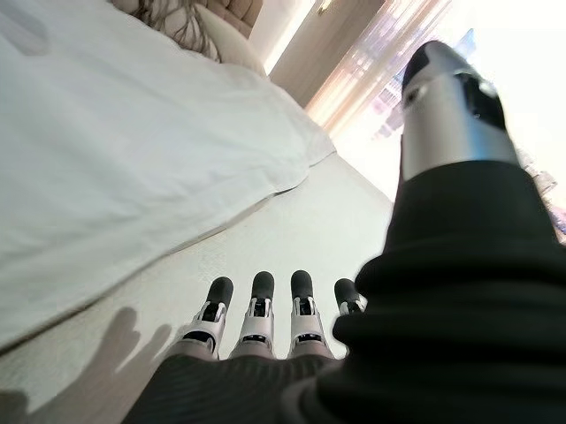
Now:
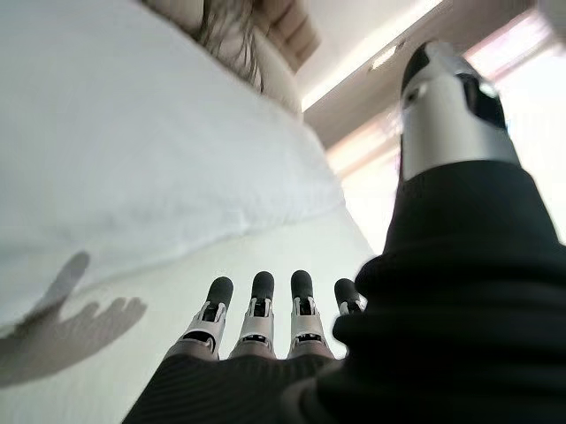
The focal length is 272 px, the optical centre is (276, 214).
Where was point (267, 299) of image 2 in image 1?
on the gripper
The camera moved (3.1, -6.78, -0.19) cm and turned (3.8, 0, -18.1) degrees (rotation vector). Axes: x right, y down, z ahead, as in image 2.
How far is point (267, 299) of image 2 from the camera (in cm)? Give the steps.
Match in image 1: it moves with the camera, so can't triangulate
Depth ≈ 11.5 cm
